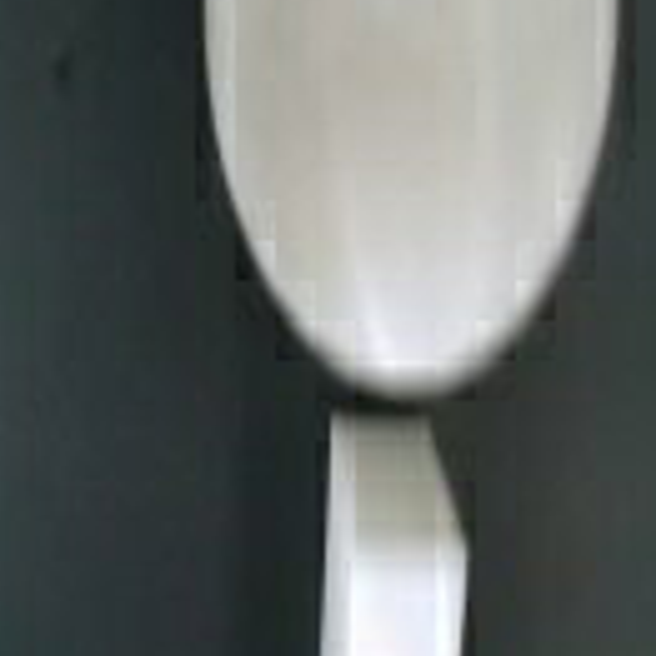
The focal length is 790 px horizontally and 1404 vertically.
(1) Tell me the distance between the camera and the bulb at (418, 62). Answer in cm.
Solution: About 12.8 cm
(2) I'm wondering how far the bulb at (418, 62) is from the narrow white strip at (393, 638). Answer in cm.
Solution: About 5.6 cm
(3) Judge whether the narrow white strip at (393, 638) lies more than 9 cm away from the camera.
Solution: Yes
